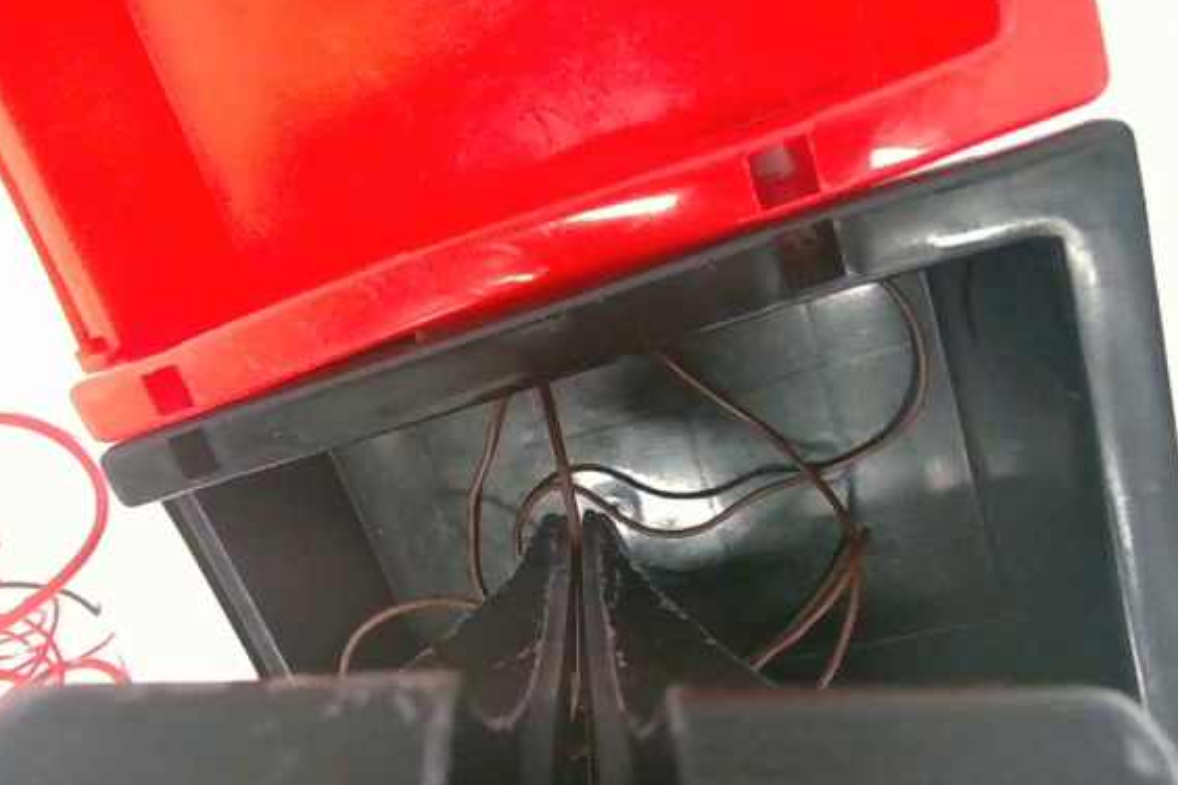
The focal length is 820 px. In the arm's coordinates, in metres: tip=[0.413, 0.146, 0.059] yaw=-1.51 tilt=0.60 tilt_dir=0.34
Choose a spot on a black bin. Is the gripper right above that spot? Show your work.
Black bin: at (1085, 339)
Going straight down, the gripper lands at: (613, 456)
Error right in the picture ≈ 0.066 m
Error up in the picture ≈ 0.044 m
Picture right, in the arm's axes = (cos(yaw), sin(yaw)) = (cos(-1.51), sin(-1.51)) = (0.061, -0.998)
Picture up, in the arm's axes = (-sin(yaw), cos(yaw)) = (0.998, 0.061)
Move = error right × picture right + error up × picture up = 0.066 × (0.061, -0.998) + 0.044 × (0.998, 0.061) = (0.048, -0.063) m
Target = tip + move = (0.413, 0.146) + (0.048, -0.063) = (0.461, 0.083) m
Distance to move = √(0.048² + (-0.063)²) = 0.079 m
Lined up (within 0.02 m)? 0.079 ≥ 0.02, so no
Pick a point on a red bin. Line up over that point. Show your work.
Red bin: at (544, 90)
Going straight down, the gripper lands at: (613, 456)
Error right in the picture ≈ -0.014 m
Error up in the picture ≈ 0.078 m
Picture right, in the arm's axes = (cos(yaw), sin(yaw)) = (cos(-1.51), sin(-1.51)) = (0.061, -0.998)
Picture up, in the arm's axes = (-sin(yaw), cos(yaw)) = (0.998, 0.061)
Move = error right × picture right + error up × picture up = -0.014 × (0.061, -0.998) + 0.078 × (0.998, 0.061) = (0.077, 0.019) m
Target = tip + move = (0.413, 0.146) + (0.077, 0.019) = (0.490, 0.165) m
Distance to move = √(0.077² + 0.019²) = 0.079 m
Lined up before moving (within 0.02 m)? 0.079 ≥ 0.02, so no
